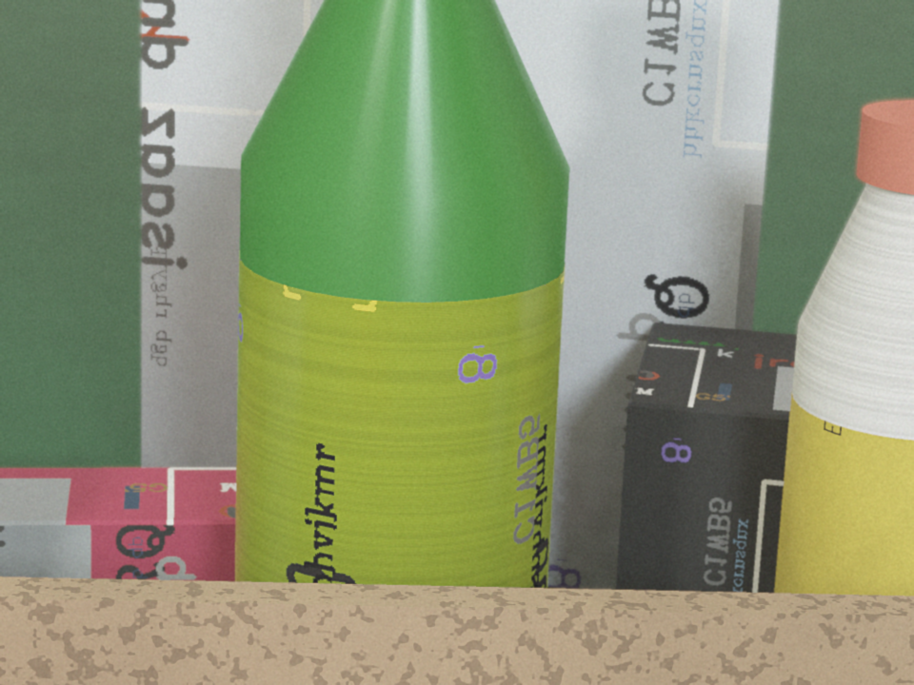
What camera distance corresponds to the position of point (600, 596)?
16.02 inches

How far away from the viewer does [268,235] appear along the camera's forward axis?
440 millimetres

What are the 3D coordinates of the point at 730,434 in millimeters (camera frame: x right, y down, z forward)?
(60, 20, 512)

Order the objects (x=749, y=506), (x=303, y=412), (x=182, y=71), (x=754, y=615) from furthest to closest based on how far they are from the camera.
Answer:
(x=182, y=71) → (x=749, y=506) → (x=303, y=412) → (x=754, y=615)

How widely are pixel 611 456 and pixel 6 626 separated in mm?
222

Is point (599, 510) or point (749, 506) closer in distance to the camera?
point (749, 506)

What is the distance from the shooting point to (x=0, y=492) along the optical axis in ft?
1.72

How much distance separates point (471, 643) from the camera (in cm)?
40.2

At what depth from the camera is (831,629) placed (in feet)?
1.32

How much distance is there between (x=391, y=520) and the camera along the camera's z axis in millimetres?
444

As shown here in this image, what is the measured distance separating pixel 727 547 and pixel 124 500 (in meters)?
0.14

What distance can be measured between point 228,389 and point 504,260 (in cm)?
17.5

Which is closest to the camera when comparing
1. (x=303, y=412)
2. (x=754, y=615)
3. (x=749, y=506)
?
(x=754, y=615)

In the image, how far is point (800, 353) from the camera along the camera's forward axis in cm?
47.1

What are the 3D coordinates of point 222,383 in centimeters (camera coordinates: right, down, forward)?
(-6.0, 1.1, 59.5)

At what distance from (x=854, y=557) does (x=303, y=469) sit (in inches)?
4.39

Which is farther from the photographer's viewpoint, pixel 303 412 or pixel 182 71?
pixel 182 71

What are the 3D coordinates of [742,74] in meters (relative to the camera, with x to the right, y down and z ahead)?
(0.068, -0.064, 0.555)

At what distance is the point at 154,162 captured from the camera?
0.58m

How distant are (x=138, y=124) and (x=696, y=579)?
25.65 inches

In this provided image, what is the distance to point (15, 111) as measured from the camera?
1.14 m

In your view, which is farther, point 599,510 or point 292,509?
point 599,510

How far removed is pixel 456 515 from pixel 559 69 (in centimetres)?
15.2
